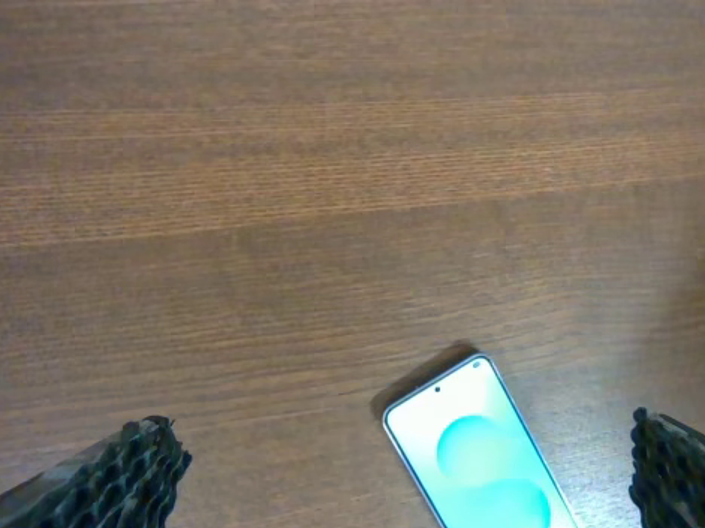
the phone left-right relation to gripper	Right
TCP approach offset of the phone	5.2 inches
